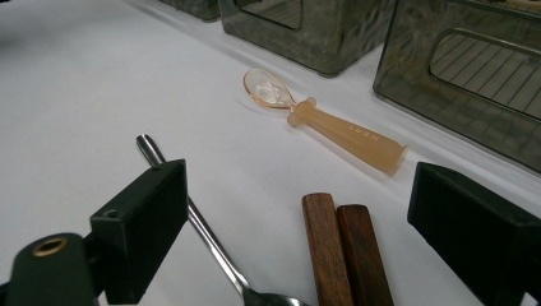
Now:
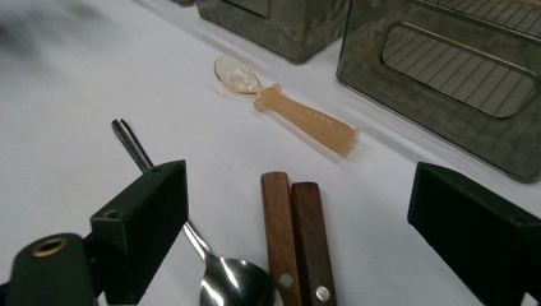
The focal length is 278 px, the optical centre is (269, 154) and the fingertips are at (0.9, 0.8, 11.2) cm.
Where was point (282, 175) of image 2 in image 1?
[327, 197]
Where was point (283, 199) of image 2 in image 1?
[331, 225]
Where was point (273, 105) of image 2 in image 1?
[308, 120]
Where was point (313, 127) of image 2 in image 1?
[355, 143]
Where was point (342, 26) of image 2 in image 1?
[376, 37]
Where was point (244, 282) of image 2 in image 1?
out of view
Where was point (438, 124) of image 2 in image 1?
[494, 139]
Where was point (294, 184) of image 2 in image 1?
[340, 207]
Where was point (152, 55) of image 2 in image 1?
[176, 70]
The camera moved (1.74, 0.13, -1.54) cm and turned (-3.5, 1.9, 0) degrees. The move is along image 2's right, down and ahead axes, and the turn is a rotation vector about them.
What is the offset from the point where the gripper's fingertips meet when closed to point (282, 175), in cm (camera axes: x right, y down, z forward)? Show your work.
Match in image 1: (327, 197)
Lens distortion: small
Without the rotation = (327, 197) rotated by (3.5, -1.9, 0) degrees = (317, 180)
Parallax in x = 317 - 282 = 35 px
Pixels from centre = 317 - 269 = 48 px
Depth = (focal length × move right - pixels from centre × move ahead) / parallax = (278 × 1.74 - 48 × (-1.54)) / 35 = (483.72 - (-73.92)) / 35 = 557.64 / 35 = 15.9 cm
Right of the camera = (x - centre x) × depth / focal length = (282 - 269) × 15.9 / 278 = 0.7 cm
Down from the camera = (y - centre y) × depth / focal length = (175 - 154) × 15.9 / 278 = 1.2 cm
Offset = (right, down, depth) - fingertips = (0.7, 1.2, 15.9) - (0.9, 0.8, 11.2) = (-0.2, 0.4, 4.7) cm
Between the fingers? no
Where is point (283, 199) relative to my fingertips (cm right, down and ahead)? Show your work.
Match in image 1: (331, 225)
Lens distortion: small
Without the rotation = (331, 225) rotated by (3.5, -1.9, 0) degrees = (321, 207)
Parallax in x = 321 - 283 = 38 px
Pixels from centre = 321 - 269 = 52 px
Depth = (focal length × move right - pixels from centre × move ahead) / parallax = (278 × 1.74 - 52 × (-1.54)) / 38 = (483.72 - (-80.08)) / 38 = 563.8 / 38 = 14.8 cm
Right of the camera = (x - centre x) × depth / focal length = (283 - 269) × 14.8 / 278 = 0.7 cm
Down from the camera = (y - centre y) × depth / focal length = (199 - 154) × 14.8 / 278 = 2.4 cm
Offset = (right, down, depth) - fingertips = (0.7, 2.4, 14.8) - (0.9, 0.8, 11.2) = (-0.2, 1.6, 3.6) cm
Between the fingers? no
